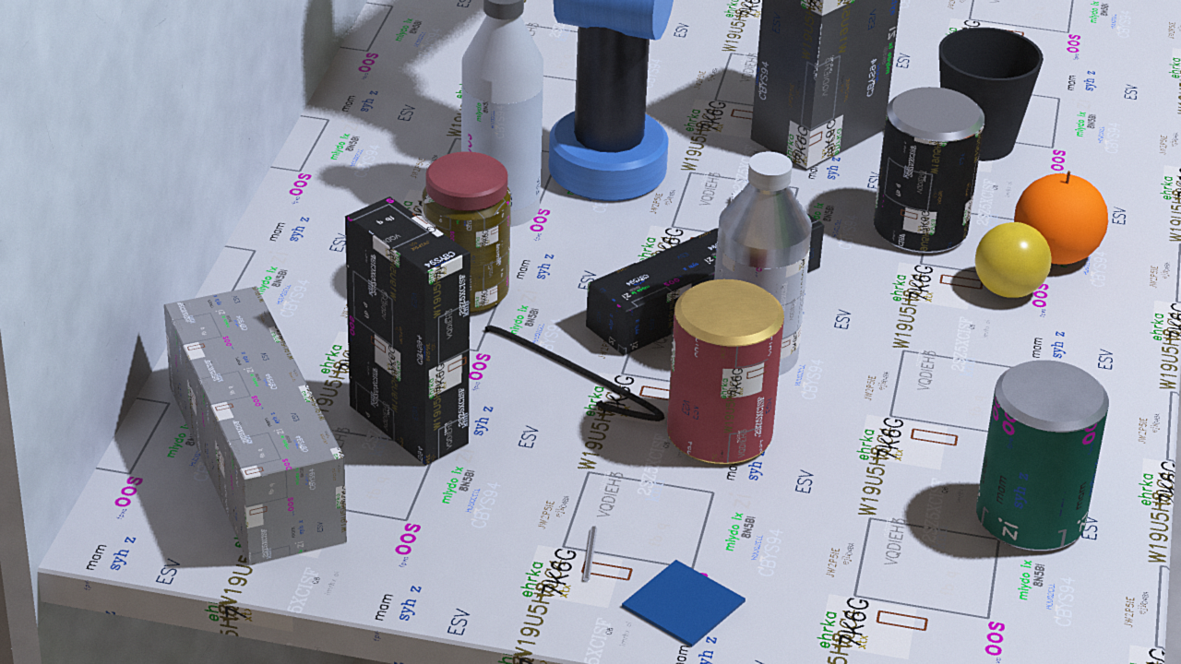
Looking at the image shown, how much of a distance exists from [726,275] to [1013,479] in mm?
263

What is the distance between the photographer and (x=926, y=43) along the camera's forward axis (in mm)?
2285

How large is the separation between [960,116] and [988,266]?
11.7cm

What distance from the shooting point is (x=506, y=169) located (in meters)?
2.003

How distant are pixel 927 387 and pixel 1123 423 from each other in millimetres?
140

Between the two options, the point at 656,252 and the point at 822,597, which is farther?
the point at 656,252

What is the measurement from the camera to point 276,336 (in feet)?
5.873

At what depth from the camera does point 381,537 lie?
1.739 meters

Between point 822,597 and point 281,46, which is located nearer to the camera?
point 822,597

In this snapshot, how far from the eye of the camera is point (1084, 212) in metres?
1.980

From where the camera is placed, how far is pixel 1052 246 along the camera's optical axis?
198.7 cm

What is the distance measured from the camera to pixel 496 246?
1.912 meters

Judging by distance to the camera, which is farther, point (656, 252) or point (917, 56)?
point (917, 56)

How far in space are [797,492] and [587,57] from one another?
1.378ft

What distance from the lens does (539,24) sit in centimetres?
228.9

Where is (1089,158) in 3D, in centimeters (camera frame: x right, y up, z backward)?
(40.7, 14.2, -214.5)

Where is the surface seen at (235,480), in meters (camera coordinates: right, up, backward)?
(-0.229, -0.096, -1.697)

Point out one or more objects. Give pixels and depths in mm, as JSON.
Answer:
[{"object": "bottle", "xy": [506, 101], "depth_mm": 1967}]
